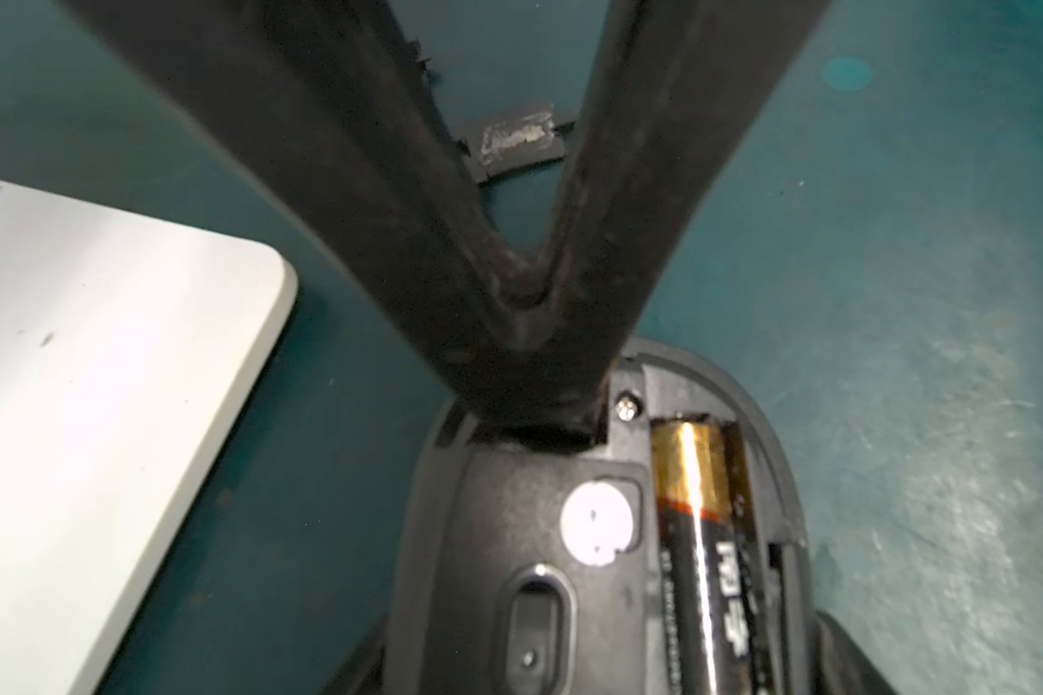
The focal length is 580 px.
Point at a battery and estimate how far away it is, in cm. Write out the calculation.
Pixel: (721, 691)
Edge pixels: (662, 589), (753, 579)
Span in pixels = sqrt((753 - 662)^2 + (589 - 579)^2) = 92 px
Real span ≈ 1.1 cm
Depth = focal length * real span / span in pixels = 580 * 1.1 / 92 = 6.9 cm
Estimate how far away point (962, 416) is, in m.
0.109
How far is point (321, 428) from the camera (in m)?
0.121
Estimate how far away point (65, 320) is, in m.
0.132
